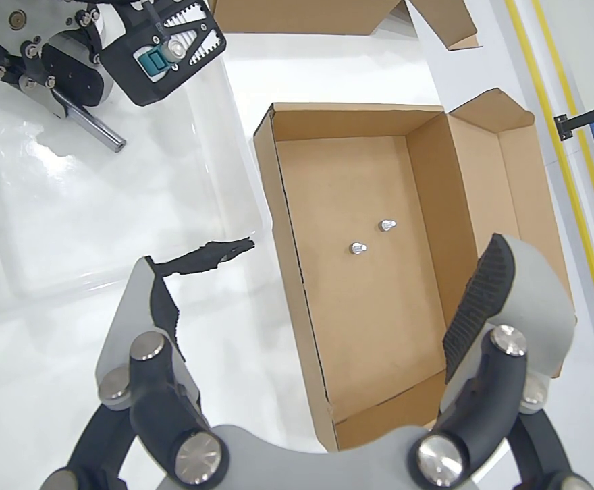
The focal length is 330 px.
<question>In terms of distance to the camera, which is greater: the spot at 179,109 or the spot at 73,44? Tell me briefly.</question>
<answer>The spot at 179,109 is deeper.</answer>
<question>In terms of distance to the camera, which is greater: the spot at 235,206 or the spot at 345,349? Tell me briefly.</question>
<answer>The spot at 345,349 is deeper.</answer>
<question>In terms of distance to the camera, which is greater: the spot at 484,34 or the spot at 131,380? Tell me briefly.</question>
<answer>The spot at 484,34 is deeper.</answer>
